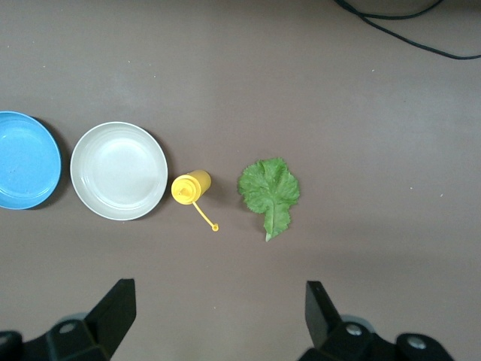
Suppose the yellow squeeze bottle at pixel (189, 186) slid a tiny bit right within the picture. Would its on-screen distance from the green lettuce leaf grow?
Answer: no
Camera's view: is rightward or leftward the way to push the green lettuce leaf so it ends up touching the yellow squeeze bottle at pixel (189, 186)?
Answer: leftward
